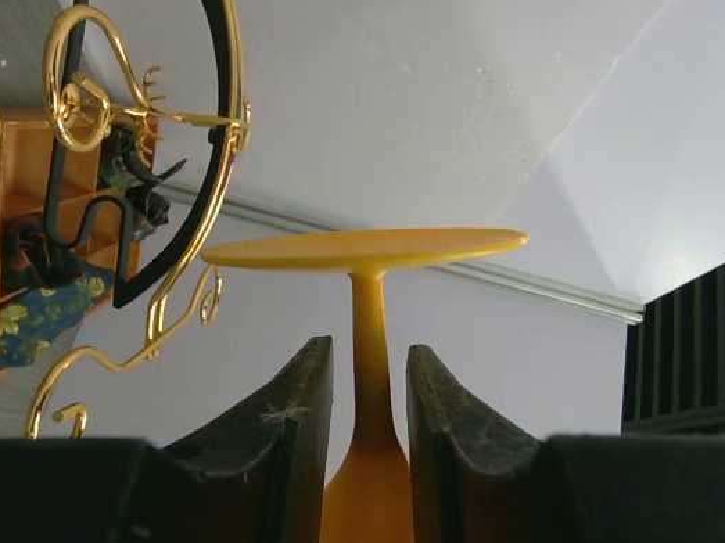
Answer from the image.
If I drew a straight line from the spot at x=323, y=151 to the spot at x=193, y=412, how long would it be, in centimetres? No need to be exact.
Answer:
45cm
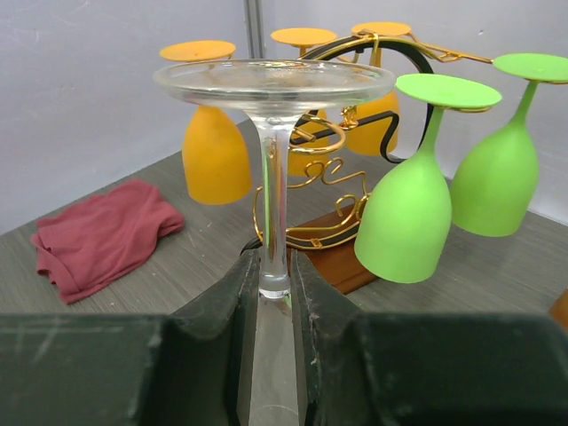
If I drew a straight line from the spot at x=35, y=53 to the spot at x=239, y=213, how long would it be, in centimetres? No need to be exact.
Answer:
41cm
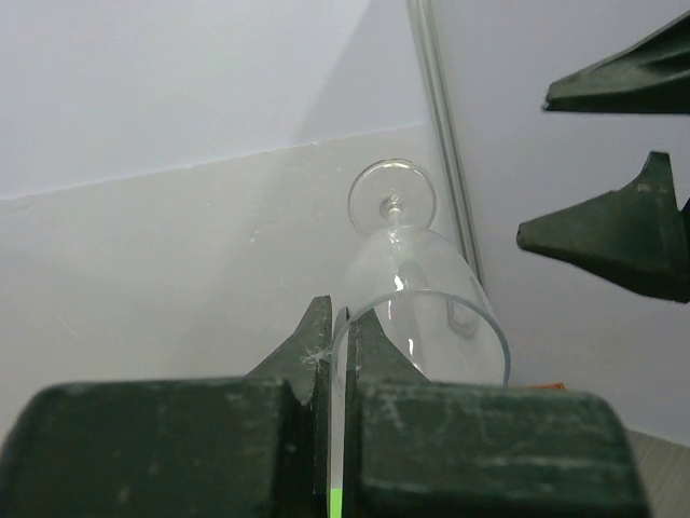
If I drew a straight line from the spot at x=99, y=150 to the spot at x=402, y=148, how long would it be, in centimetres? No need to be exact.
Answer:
51cm
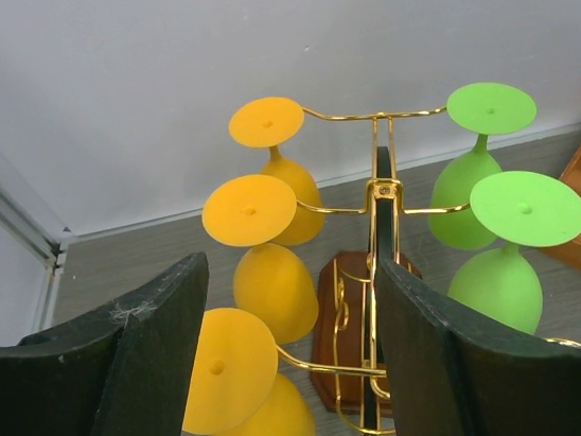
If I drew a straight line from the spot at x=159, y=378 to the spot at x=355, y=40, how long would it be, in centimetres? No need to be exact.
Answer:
52cm
